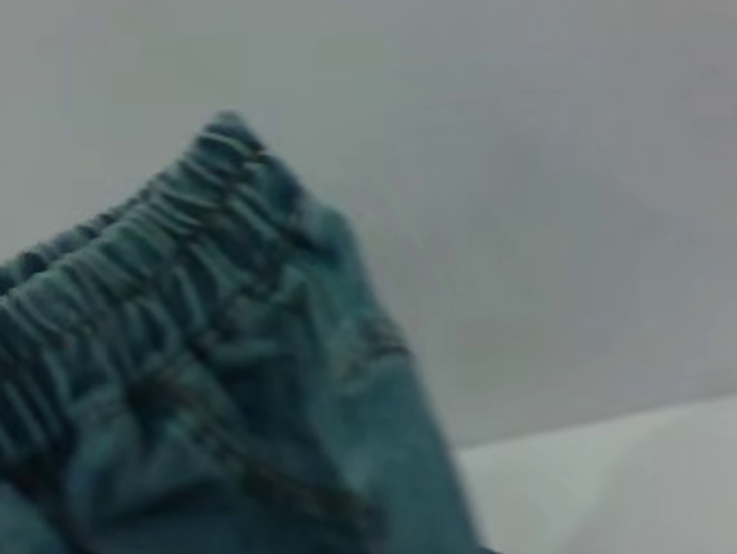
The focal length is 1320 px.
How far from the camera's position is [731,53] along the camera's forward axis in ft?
1.211

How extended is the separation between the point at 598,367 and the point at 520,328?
31 millimetres

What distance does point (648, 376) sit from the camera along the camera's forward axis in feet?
1.558

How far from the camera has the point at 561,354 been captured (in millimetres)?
483

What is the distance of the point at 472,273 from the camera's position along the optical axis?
46.9 cm

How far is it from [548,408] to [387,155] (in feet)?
0.417

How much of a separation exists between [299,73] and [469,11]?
6.8 cm

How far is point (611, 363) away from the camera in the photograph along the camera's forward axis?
1.562 ft

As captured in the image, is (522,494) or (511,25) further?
(522,494)

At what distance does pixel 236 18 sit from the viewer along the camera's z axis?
0.429 m

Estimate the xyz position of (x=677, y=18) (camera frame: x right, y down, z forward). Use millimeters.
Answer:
(83, -70, 368)

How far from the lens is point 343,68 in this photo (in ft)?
1.399

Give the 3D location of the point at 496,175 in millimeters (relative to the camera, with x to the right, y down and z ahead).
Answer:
(41, -33, 433)

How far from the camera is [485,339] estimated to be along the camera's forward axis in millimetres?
492

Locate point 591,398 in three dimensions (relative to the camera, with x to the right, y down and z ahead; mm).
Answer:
(82, 45, 494)

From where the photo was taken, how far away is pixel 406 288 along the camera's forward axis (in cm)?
48.7

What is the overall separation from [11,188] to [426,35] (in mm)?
212

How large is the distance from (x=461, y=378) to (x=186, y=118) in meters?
0.146
